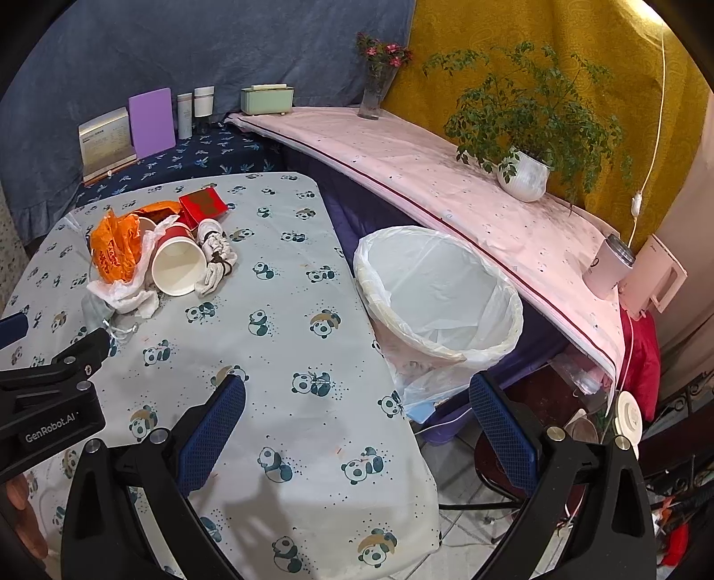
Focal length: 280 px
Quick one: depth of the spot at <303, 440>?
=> around 21 centimetres
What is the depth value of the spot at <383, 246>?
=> around 42 centimetres
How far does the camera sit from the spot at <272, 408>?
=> around 22 centimetres
